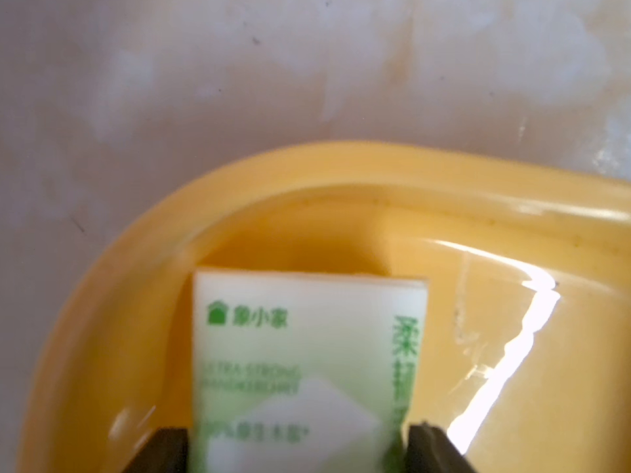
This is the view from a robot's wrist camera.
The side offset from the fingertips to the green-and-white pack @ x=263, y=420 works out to 0.005 metres left.
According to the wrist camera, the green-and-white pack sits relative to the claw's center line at 0.020 metres up.
